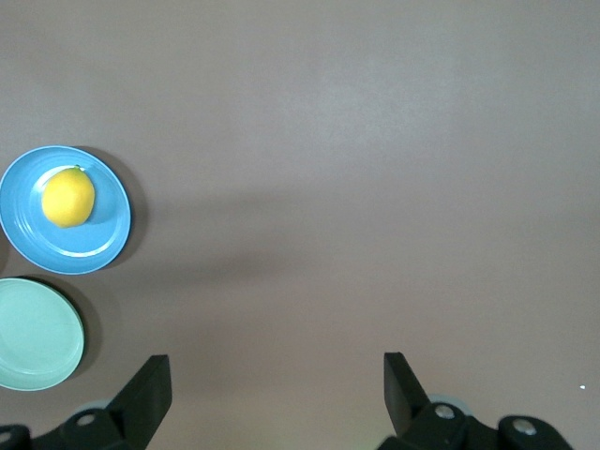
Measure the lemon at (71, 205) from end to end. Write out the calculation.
Actual size: about 7.6 cm
Opposite edges: (55, 173), (80, 223)
Size in the image = sqrt((80 - 55)^2 + (223 - 173)^2) = 56 px
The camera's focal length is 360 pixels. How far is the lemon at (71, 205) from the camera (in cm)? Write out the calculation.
Distance from the camera = focal length * actual size / size in the image = 360 * 7.6 / 56 = 48.9 cm
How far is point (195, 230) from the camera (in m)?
0.578
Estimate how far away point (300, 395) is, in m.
0.636
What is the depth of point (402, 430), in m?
0.115
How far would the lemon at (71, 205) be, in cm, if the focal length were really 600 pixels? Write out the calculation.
Distance from the camera = focal length * actual size / size in the image = 600 * 7.6 / 56 = 81.4 cm
